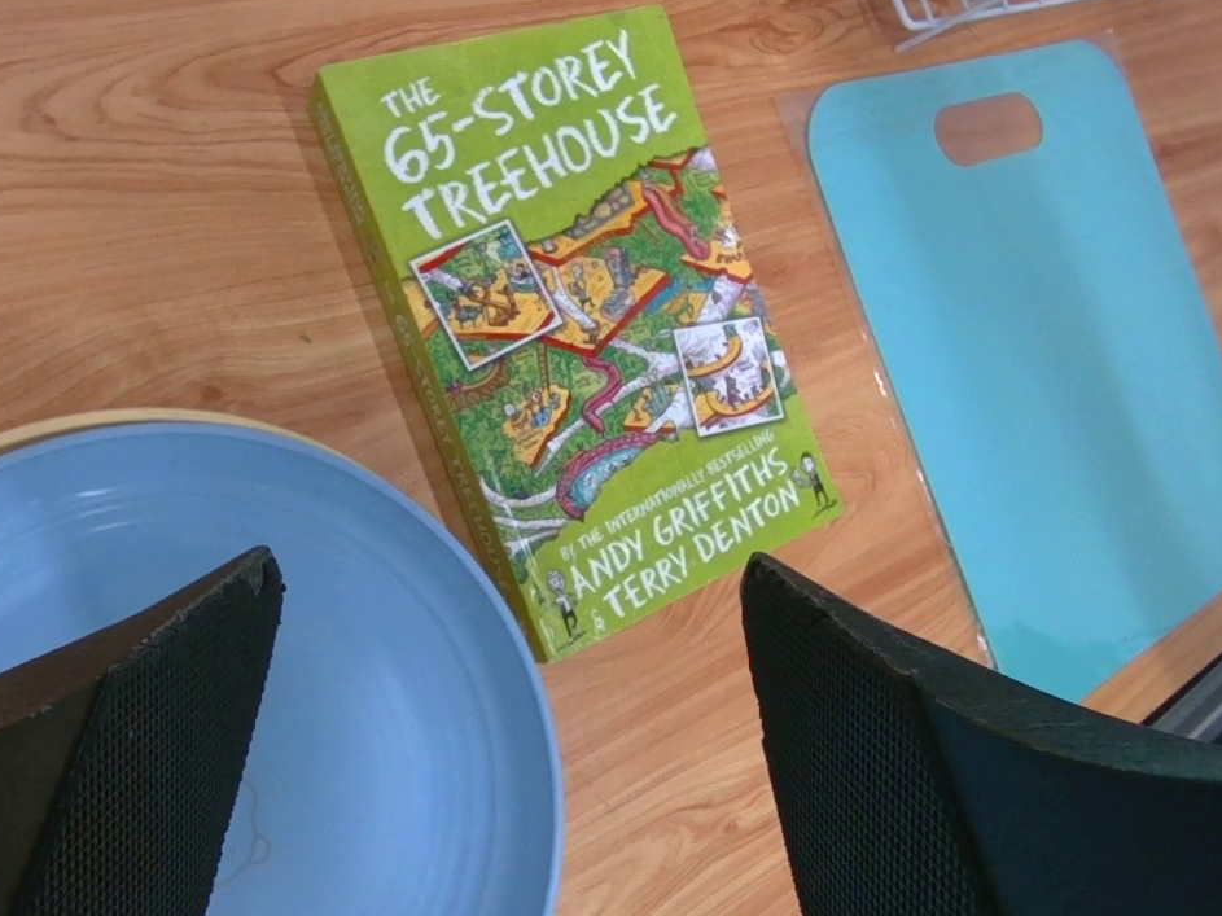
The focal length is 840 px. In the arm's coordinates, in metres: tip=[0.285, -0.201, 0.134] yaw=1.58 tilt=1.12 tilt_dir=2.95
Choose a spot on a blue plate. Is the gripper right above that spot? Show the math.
Blue plate: at (399, 807)
Going straight down, the gripper lands at: (373, 599)
Gap right in the picture ≈ 0.012 m
Gap up in the picture ≈ -0.060 m
Picture right, in the arm's axes = (cos(yaw), sin(yaw)) = (cos(1.58), sin(1.58)) = (-0.009, 1.000)
Picture up, in the arm's axes = (-sin(yaw), cos(yaw)) = (-1.000, -0.009)
Move = gap right · picture right + gap up · picture up = 0.012 · (-0.009, 1.000) + (-0.060) · (-1.000, -0.009) = (0.060, 0.013) m
New position = tip + move = (0.285, -0.201) + (0.060, 0.013) = (0.345, -0.188) m
Distance to move = √(0.060² + 0.013²) = 0.061 m
Lined up (within 0.02 m)? 0.061 ≥ 0.02, so no
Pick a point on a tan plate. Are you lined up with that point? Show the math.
Tan plate: at (13, 438)
Going straight down, the gripper lands at: (373, 599)
Gap right in the picture ≈ -0.095 m
Gap up in the picture ≈ 0.036 m
Picture right, in the arm's axes = (cos(yaw), sin(yaw)) = (cos(1.58), sin(1.58)) = (-0.009, 1.000)
Picture up, in the arm's axes = (-sin(yaw), cos(yaw)) = (-1.000, -0.009)
Move = gap right · picture right + gap up · picture up = -0.095 · (-0.009, 1.000) + 0.036 · (-1.000, -0.009) = (-0.035, -0.095) m
New position = tip + move = (0.285, -0.201) + (-0.035, -0.095) = (0.250, -0.296) m
Distance to move = √((-0.035)² + (-0.095)²) = 0.101 m
Lined up (within 0.02 m)? 0.101 ≥ 0.02, so no
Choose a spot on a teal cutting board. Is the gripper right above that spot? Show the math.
Teal cutting board: at (1015, 250)
Going straight down, the gripper lands at: (373, 599)
Gap right in the picture ≈ 0.316 m
Gap up in the picture ≈ 0.177 m
Picture right, in the arm's axes = (cos(yaw), sin(yaw)) = (cos(1.58), sin(1.58)) = (-0.009, 1.000)
Picture up, in the arm's axes = (-sin(yaw), cos(yaw)) = (-1.000, -0.009)
Move = gap right · picture right + gap up · picture up = 0.316 · (-0.009, 1.000) + 0.177 · (-1.000, -0.009) = (-0.180, 0.314) m
New position = tip + move = (0.285, -0.201) + (-0.180, 0.314) = (0.105, 0.113) m
Distance to move = √((-0.180)² + 0.314²) = 0.362 m
Lined up (within 0.02 m)? 0.362 ≥ 0.02, so no
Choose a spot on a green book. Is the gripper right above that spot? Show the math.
Green book: at (515, 140)
Going straight down, the gripper lands at: (373, 599)
Gap right in the picture ≈ 0.037 m
Gap up in the picture ≈ 0.150 m
Picture right, in the arm's axes = (cos(yaw), sin(yaw)) = (cos(1.58), sin(1.58)) = (-0.009, 1.000)
Picture up, in the arm's axes = (-sin(yaw), cos(yaw)) = (-1.000, -0.009)
Move = gap right · picture right + gap up · picture up = 0.037 · (-0.009, 1.000) + 0.150 · (-1.000, -0.009) = (-0.150, 0.036) m
New position = tip + move = (0.285, -0.201) + (-0.150, 0.036) = (0.135, -0.165) m
Distance to move = √((-0.150)² + 0.036²) = 0.154 m
Lined up (within 0.02 m)? 0.154 ≥ 0.02, so no
